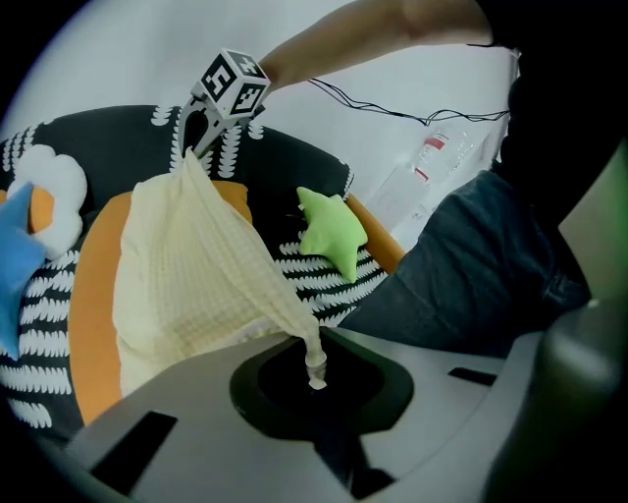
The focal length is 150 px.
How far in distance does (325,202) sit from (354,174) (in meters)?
0.375

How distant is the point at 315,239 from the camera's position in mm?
441

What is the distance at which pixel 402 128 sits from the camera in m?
0.601

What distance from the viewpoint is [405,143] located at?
0.703 meters

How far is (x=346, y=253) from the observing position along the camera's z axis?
0.474m

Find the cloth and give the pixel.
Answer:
[187, 276]

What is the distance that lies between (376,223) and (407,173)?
503 mm

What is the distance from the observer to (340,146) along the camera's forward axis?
1.874 ft

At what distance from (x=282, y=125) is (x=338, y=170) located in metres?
0.304

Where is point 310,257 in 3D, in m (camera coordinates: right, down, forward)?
(-0.009, 0.017, 0.477)

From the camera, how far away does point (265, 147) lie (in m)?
0.392

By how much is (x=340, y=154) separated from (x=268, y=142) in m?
0.352

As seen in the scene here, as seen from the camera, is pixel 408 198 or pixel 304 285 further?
pixel 408 198

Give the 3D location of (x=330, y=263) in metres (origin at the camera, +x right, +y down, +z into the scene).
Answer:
(0.057, 0.038, 0.499)

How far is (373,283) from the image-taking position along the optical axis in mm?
536

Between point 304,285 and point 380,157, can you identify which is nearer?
point 304,285

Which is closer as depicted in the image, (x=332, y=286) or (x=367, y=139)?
(x=332, y=286)

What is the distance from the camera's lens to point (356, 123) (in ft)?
1.659
